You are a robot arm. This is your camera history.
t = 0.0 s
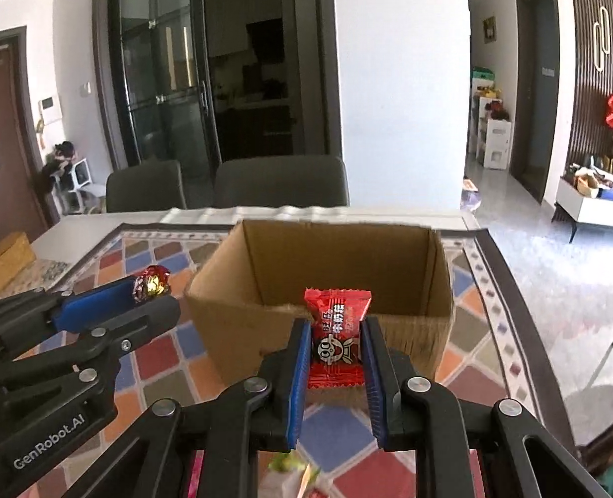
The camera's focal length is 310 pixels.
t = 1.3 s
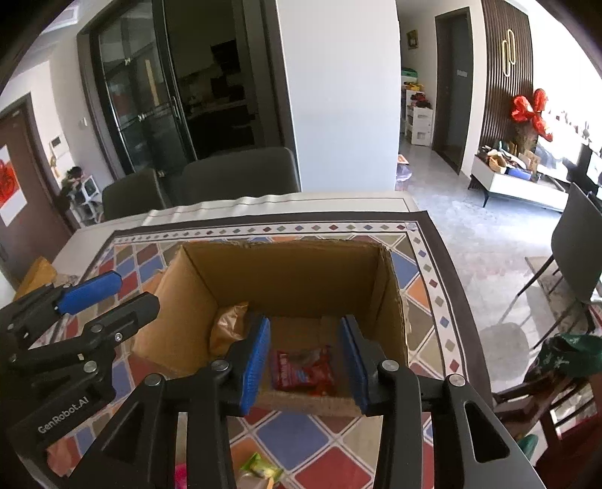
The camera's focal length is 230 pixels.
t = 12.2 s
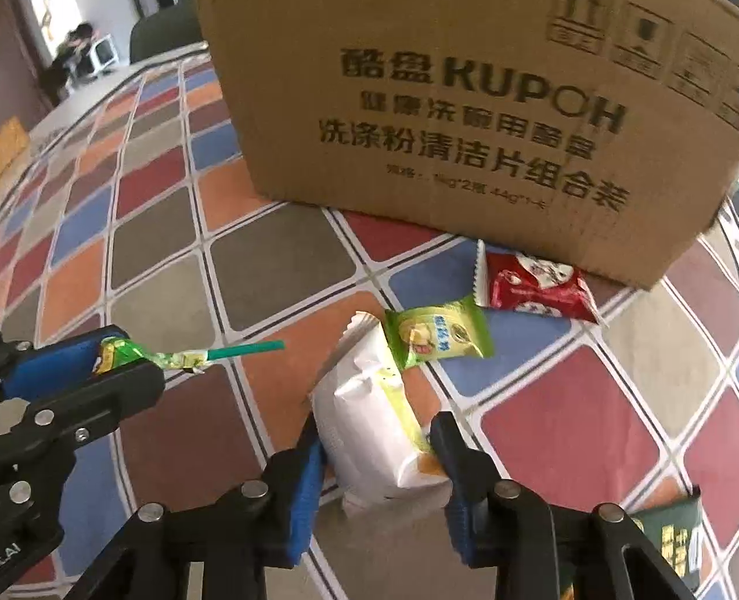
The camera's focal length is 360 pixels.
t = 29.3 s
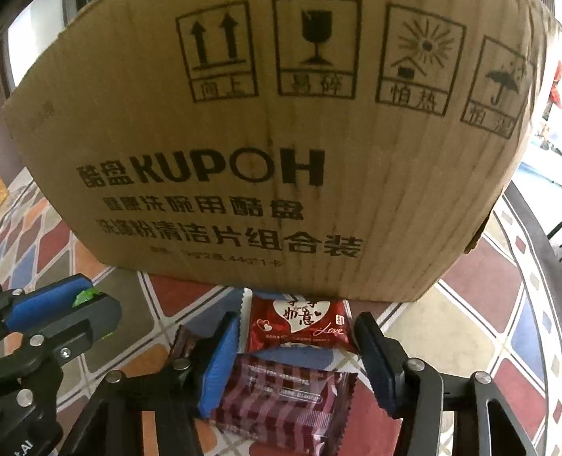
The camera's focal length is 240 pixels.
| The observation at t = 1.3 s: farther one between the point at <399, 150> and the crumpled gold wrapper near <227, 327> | The point at <399, 150>. |
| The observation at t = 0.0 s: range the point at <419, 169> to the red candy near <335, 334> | 140 centimetres. |
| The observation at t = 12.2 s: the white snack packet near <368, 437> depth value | 9 centimetres. |
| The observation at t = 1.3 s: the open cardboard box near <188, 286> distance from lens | 26 centimetres. |
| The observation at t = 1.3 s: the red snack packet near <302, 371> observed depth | 26 centimetres. |
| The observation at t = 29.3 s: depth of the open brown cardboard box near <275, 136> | 6 centimetres. |
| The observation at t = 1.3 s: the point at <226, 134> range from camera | 284 centimetres. |
